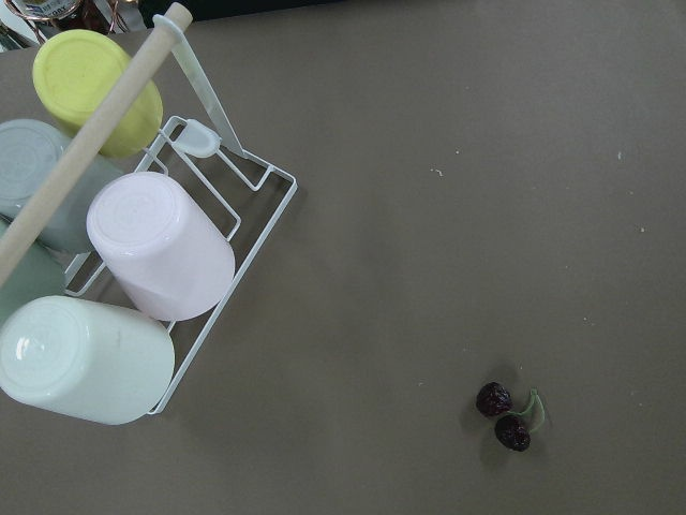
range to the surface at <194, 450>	16 in
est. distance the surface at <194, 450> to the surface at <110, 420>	4 in
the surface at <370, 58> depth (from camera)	19 in
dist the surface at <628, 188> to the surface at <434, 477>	12 in
